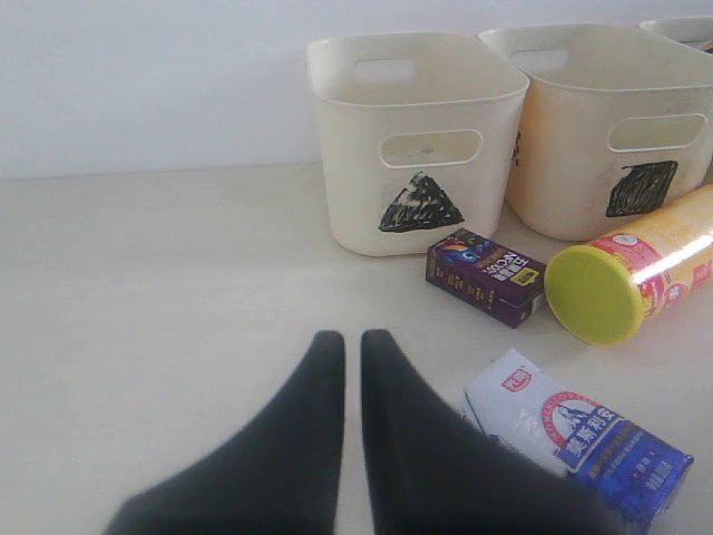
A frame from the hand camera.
Prompt: How big is the gap between the gripper tips and the purple carton located at x=494, y=278, in cm? No need to be exact.
Response: 30 centimeters

Prompt: From the fingertips, how far forward (along the gripper axis) is the yellow tube, in cm? No need to be exact.
Response: 21 centimeters

Prompt: Which way is the yellow tube, left or right of the gripper jaws?
Response: right

